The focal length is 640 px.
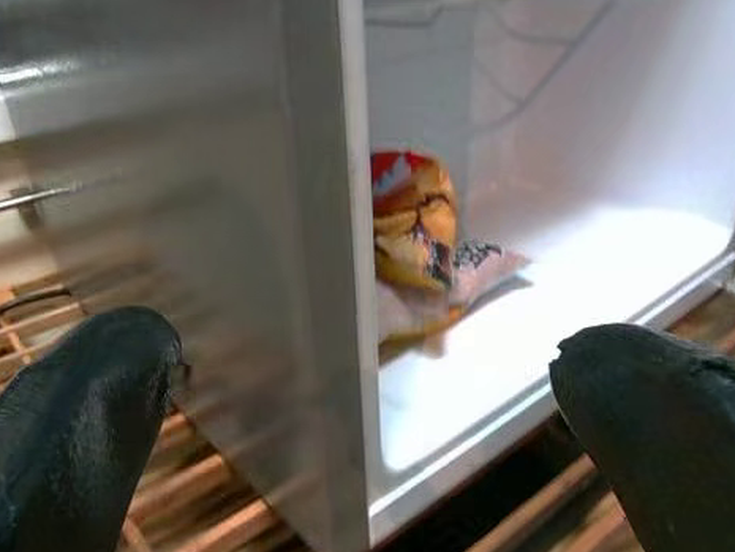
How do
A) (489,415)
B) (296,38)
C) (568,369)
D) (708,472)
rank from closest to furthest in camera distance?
(708,472) < (568,369) < (296,38) < (489,415)

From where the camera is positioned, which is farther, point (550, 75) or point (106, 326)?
point (550, 75)

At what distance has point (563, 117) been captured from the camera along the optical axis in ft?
1.846

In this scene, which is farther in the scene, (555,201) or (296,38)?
(555,201)

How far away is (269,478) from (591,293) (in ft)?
0.807

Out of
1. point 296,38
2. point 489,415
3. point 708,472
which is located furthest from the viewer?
point 489,415

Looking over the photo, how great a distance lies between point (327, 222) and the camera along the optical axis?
0.715 ft

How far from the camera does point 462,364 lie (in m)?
0.371

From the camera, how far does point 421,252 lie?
1.224 ft

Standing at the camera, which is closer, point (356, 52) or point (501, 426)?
point (356, 52)

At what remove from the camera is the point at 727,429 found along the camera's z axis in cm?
7.1

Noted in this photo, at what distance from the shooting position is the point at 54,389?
0.225 ft

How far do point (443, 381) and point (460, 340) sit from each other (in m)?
0.040

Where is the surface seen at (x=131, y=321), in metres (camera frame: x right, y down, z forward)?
(-0.034, 0.007, 0.090)

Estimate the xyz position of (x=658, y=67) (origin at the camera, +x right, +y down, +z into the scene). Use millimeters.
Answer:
(217, -156, 496)

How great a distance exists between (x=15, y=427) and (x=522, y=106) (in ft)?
1.869

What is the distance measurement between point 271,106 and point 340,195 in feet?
0.119

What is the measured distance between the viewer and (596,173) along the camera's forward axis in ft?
1.837

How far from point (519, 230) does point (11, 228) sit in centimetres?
44.2

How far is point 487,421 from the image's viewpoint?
0.342m

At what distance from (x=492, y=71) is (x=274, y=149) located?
0.386 m

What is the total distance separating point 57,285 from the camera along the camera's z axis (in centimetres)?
56.3

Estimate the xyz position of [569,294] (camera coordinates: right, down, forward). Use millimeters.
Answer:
(133, 13, 434)
